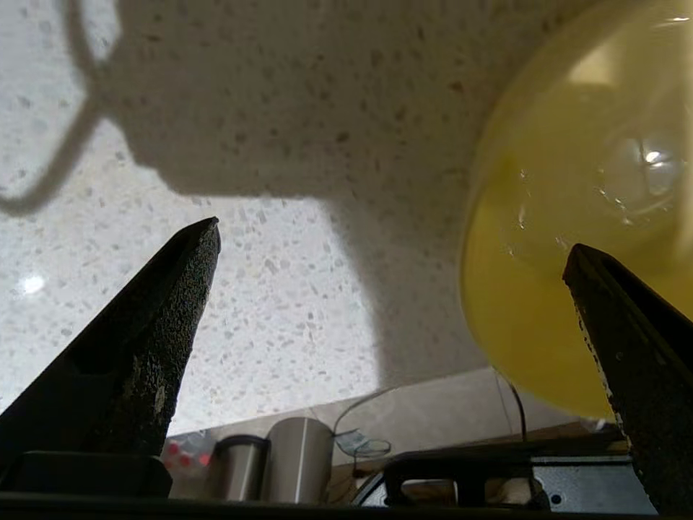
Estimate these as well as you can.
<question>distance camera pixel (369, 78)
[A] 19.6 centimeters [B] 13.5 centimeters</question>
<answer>B</answer>
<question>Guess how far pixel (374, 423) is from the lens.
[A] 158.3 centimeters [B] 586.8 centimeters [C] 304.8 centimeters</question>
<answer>A</answer>
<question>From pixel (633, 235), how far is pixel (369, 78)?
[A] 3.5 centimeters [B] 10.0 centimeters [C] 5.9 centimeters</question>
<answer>B</answer>
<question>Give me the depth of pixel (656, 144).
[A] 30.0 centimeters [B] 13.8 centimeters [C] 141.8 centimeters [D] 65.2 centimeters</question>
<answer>B</answer>
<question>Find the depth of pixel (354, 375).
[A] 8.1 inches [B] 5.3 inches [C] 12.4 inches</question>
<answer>A</answer>
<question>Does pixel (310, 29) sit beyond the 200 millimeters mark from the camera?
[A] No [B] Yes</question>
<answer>A</answer>
